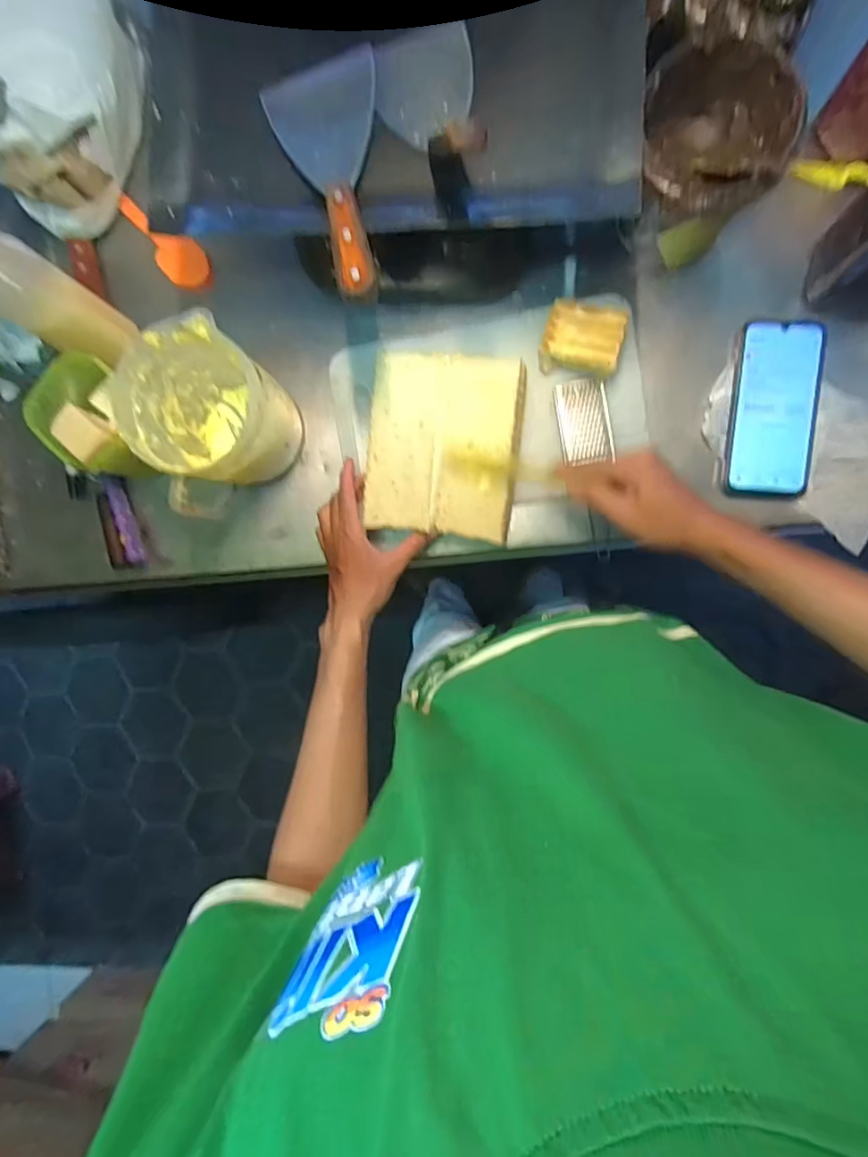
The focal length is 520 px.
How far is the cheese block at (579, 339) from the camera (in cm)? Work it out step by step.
Opposite edges: (543, 333), (624, 344)
Actual size across the view ≈ 8.3 cm
Size in the image = √((624 − 543)² + (344 − 333)²) = 82 px
Distance = focal length × actual size ÷ size in the image = 520 × 8.3 ÷ 82 = 52.6 cm
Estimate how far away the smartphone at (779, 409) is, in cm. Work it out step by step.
Opposite edges: (785, 321), (761, 499)
Actual size across the view ≈ 18.1 cm
Size in the image = √((785 − 761)² + (499 − 321)²) = 180 px
Distance = focal length × actual size ÷ size in the image = 520 × 18.1 ÷ 180 = 52.3 cm
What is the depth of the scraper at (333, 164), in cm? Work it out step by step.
Opposite edges: (346, 51), (348, 298)
Actual size across the view ≈ 19.7 cm
Size in the image = √((348 − 346)² + (298 − 51)²) = 247 px
Distance = focal length × actual size ÷ size in the image = 520 × 19.7 ÷ 247 = 41.5 cm
